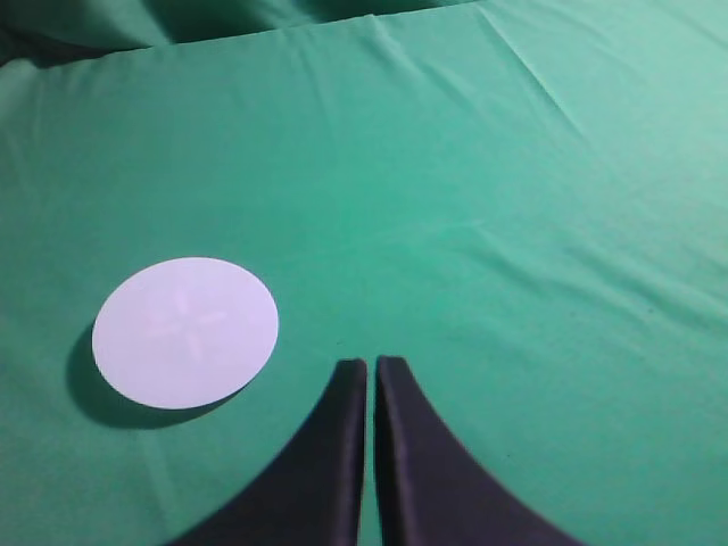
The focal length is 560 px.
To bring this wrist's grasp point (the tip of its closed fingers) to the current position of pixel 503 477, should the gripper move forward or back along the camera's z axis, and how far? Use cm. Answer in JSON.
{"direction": "forward", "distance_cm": 19.5}

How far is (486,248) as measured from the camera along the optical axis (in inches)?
16.81

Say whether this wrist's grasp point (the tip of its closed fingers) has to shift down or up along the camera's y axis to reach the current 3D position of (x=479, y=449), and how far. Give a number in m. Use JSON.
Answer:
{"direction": "down", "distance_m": 0.082}

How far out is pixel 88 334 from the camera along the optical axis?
383mm

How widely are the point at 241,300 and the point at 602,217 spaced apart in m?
0.286

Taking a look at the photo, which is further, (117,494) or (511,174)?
(511,174)

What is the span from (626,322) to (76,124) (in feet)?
1.682

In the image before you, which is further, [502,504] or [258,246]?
[258,246]

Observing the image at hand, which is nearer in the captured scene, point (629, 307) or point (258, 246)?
point (629, 307)

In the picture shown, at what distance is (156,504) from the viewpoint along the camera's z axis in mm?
310

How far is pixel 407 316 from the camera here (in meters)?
0.388

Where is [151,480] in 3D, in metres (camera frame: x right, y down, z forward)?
(-0.120, 0.128, 0.318)

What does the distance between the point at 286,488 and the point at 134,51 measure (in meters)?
0.667

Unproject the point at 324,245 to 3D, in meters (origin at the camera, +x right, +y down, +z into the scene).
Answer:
(-0.031, -0.006, 0.434)

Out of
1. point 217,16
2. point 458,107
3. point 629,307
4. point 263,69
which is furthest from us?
point 217,16

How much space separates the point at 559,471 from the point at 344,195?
0.264 m

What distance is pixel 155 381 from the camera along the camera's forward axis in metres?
0.351

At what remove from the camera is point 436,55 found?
2.017 feet

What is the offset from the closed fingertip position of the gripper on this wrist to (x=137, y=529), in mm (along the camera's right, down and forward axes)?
(-123, 116, 181)

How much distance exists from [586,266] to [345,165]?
217mm

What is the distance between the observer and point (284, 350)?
14.65 inches

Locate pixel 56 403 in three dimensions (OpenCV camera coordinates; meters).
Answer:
(-0.191, 0.093, 0.351)

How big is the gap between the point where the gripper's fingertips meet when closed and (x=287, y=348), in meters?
0.260

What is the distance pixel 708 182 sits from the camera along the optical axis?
46.8 centimetres

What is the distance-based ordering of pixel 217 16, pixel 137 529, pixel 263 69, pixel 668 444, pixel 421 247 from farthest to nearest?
1. pixel 217 16
2. pixel 263 69
3. pixel 421 247
4. pixel 668 444
5. pixel 137 529

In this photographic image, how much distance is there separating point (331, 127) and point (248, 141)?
0.079 m

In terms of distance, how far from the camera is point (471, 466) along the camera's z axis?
7.8 cm
